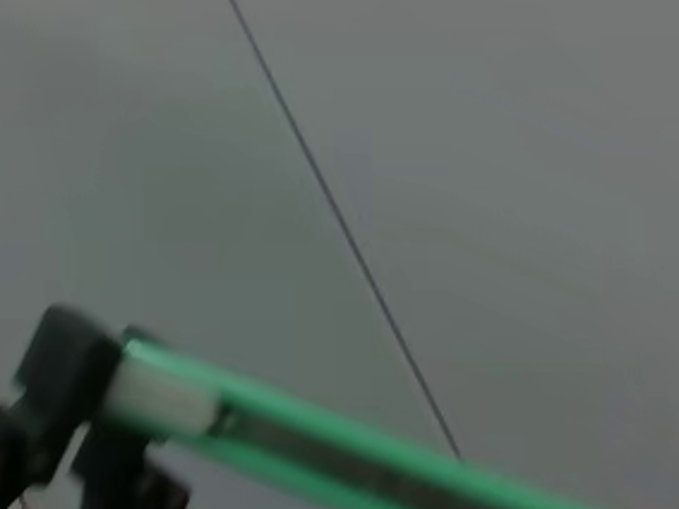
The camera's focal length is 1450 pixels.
Operator: Compute the depth of the spot at <339, 205> in camera coordinates.
Robot: 28.4 inches.
Operator: Compute the depth of the spot at <617, 502> in camera coordinates.
Robot: 24.0 inches.
Operator: Compute the depth of the spot at <140, 61> in camera coordinates.
Robot: 33.0 inches.
